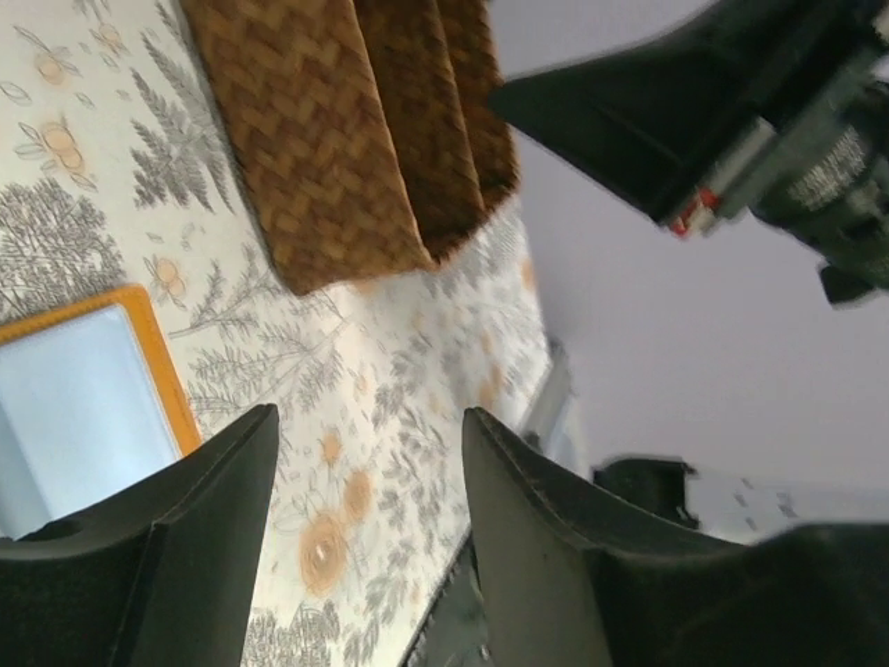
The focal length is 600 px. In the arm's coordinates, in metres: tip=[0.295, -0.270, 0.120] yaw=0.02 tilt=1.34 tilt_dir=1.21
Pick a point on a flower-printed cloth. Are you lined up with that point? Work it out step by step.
Flower-printed cloth: at (14, 181)
Spot straight below the gripper: (122, 434)
Error right in the picture ≈ -0.044 m
Error up in the picture ≈ 0.076 m
Picture right, in the arm's axes = (cos(yaw), sin(yaw)) = (cos(0.02), sin(0.02)) = (1.000, 0.020)
Picture up, in the arm's axes = (-sin(yaw), cos(yaw)) = (-0.020, 1.000)
Move = error right · picture right + error up · picture up = -0.044 · (1.000, 0.020) + 0.076 · (-0.020, 1.000) = (-0.046, 0.075) m
Target = tip + move = (0.295, -0.270) + (-0.046, 0.075) = (0.249, -0.195) m
Distance to move = √((-0.046)² + 0.075²) = 0.088 m
Lined up (within 0.02 m)? 0.088 ≥ 0.02, so no
